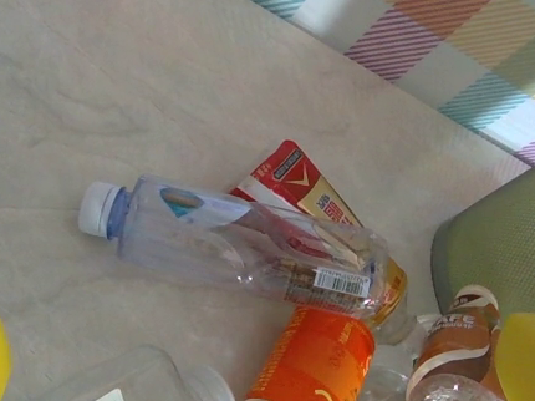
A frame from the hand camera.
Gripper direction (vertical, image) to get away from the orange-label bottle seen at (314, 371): up.
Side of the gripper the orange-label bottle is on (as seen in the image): right
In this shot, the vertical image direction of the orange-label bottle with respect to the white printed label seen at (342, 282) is down.
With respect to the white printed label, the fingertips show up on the left side of the frame.
